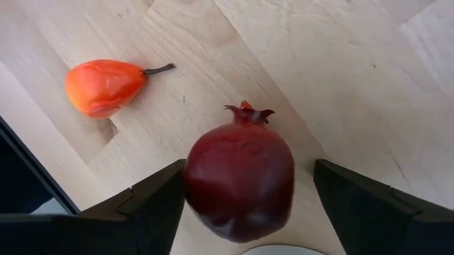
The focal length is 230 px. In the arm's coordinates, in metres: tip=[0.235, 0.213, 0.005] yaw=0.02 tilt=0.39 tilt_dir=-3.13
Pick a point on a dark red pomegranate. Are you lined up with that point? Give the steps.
Dark red pomegranate: at (240, 169)
Spot straight below the gripper: (250, 167)
Error right in the picture ≈ 0.004 m
Error up in the picture ≈ 0.014 m
Picture right, in the arm's axes = (cos(yaw), sin(yaw)) = (cos(0.02), sin(0.02)) = (1.000, 0.020)
Picture up, in the arm's axes = (-sin(yaw), cos(yaw)) = (-0.020, 1.000)
Move = error right * picture right + error up * picture up = 0.004 * (1.000, 0.020) + 0.014 * (-0.020, 1.000) = (0.004, 0.014) m
Target = tip + move = (0.235, 0.213) + (0.004, 0.014) = (0.239, 0.227) m
Distance to move = sqrt(0.004^2 + 0.014^2) = 0.015 m
Lined up (within 0.02 m)? 0.015 < 0.02, so yes
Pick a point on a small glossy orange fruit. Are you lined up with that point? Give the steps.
Small glossy orange fruit: at (104, 81)
Spot straight below the gripper: (250, 167)
Error right in the picture ≈ -0.065 m
Error up in the picture ≈ 0.039 m
Picture right, in the arm's axes = (cos(yaw), sin(yaw)) = (cos(0.02), sin(0.02)) = (1.000, 0.020)
Picture up, in the arm's axes = (-sin(yaw), cos(yaw)) = (-0.020, 1.000)
Move = error right * picture right + error up * picture up = -0.065 * (1.000, 0.020) + 0.039 * (-0.020, 1.000) = (-0.066, 0.038) m
Target = tip + move = (0.235, 0.213) + (-0.066, 0.038) = (0.169, 0.251) m
Distance to move = sqrt((-0.066)^2 + 0.038^2) = 0.076 m
Lined up (within 0.02 m)? 0.076 >= 0.02, so no
